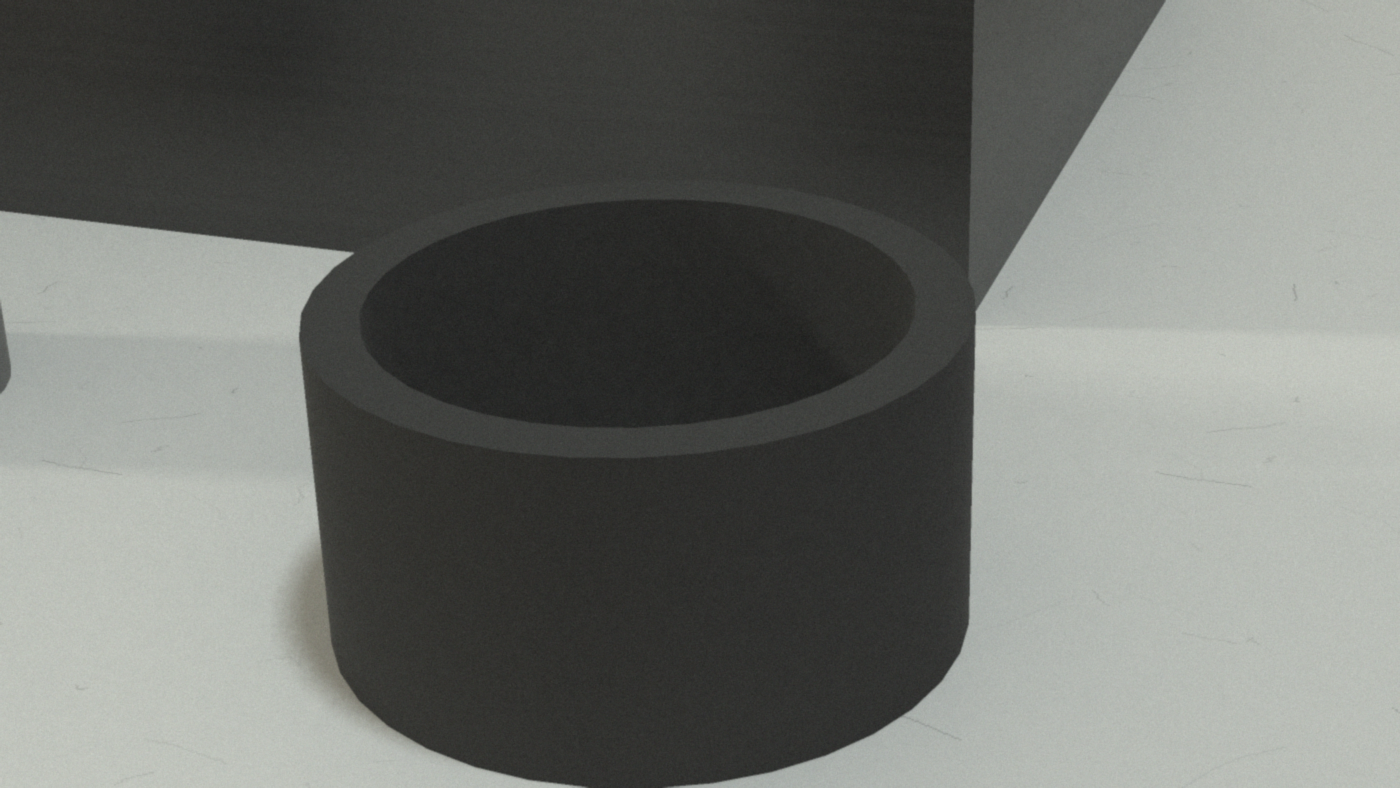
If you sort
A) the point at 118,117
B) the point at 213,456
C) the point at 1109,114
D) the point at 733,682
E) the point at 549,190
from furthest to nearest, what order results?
the point at 1109,114
the point at 118,117
the point at 213,456
the point at 549,190
the point at 733,682

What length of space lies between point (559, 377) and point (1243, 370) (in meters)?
0.122

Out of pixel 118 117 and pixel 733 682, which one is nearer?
pixel 733 682

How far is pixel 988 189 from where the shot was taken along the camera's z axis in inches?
17.93

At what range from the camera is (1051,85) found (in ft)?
1.634

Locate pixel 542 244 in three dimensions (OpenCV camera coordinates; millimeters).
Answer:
(-24, -22, 381)

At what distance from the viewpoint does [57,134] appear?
502 millimetres

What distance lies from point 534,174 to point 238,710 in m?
0.152

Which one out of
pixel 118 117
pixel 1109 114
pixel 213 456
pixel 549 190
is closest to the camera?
pixel 549 190

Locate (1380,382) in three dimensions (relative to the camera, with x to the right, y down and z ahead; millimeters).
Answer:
(114, -2, 428)

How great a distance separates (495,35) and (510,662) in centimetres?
17.0

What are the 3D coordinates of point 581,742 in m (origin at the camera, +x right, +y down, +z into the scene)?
(-0.015, 0.045, 0.325)

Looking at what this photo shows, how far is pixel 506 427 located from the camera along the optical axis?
31.4cm

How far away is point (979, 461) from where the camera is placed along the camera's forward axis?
0.406m

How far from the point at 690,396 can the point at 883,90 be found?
76 millimetres

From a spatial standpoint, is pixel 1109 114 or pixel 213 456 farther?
pixel 1109 114

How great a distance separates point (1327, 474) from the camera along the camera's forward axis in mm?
399

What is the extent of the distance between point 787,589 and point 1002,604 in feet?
0.189

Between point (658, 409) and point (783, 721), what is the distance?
0.269 ft

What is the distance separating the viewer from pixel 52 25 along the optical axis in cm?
49.2

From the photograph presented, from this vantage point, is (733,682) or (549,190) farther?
(549,190)

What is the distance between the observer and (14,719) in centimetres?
34.6

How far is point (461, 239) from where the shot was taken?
37.3 cm
